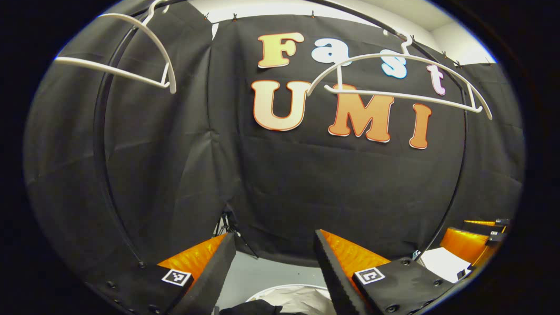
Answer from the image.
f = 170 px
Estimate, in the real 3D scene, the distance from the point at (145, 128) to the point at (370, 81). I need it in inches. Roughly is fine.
Approx. 42 inches
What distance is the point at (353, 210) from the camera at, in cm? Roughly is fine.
Approx. 83 centimetres
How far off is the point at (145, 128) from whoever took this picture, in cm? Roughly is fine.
Approx. 49 centimetres
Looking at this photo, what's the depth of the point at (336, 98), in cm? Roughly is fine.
Approx. 74 centimetres
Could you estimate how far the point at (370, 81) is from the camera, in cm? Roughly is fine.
Approx. 69 centimetres
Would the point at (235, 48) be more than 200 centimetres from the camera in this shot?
No
